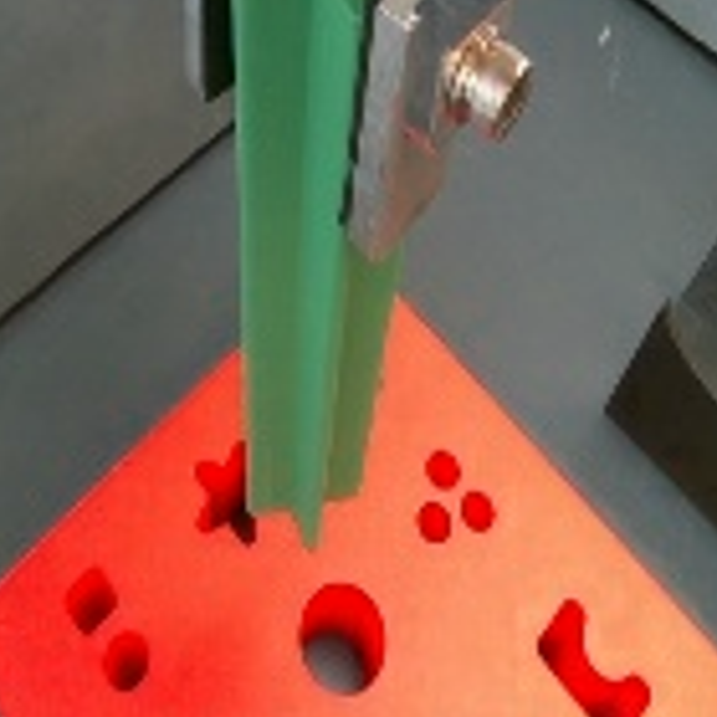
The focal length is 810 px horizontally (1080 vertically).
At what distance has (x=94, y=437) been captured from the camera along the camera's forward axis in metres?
0.41

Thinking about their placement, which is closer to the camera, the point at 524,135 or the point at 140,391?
the point at 140,391

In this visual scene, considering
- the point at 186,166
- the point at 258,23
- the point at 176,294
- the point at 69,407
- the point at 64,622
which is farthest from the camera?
the point at 186,166

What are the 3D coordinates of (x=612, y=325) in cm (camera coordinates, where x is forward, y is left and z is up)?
(47.9, -14.3, 1.5)

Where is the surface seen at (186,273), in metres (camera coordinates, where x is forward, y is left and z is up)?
(0.457, 0.100, 0.037)

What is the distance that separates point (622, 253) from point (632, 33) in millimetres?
153

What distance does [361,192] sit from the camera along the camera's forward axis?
134 mm

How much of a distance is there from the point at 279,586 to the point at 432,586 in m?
0.07

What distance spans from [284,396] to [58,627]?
0.583 feet

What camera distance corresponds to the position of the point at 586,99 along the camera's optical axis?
550mm

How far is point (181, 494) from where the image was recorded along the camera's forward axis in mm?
352

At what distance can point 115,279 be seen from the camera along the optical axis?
0.45m

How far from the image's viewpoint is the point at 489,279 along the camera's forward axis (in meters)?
0.48

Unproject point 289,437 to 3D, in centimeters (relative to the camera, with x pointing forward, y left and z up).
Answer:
(21.0, 1.8, -1.5)

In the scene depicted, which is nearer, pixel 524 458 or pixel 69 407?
pixel 524 458

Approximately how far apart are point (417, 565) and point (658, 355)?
147mm

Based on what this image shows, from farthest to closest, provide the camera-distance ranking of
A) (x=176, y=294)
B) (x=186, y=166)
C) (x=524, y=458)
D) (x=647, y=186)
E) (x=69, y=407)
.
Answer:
(x=647, y=186)
(x=186, y=166)
(x=176, y=294)
(x=69, y=407)
(x=524, y=458)

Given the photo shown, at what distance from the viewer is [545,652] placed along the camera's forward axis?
380 mm

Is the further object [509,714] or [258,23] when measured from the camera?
[509,714]

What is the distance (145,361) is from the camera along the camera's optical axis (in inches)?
17.00

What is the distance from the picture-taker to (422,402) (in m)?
0.39

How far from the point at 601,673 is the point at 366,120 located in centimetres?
27.0
